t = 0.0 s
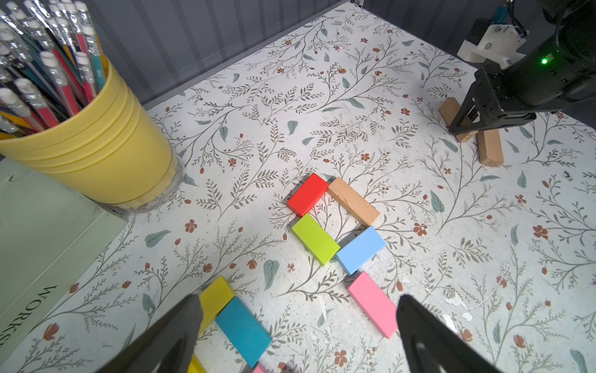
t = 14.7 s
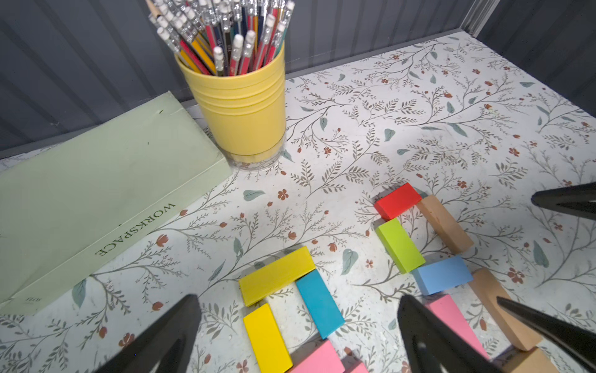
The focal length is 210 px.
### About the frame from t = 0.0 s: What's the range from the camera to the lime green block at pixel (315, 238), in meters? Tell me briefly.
Looks like 0.266 meters.

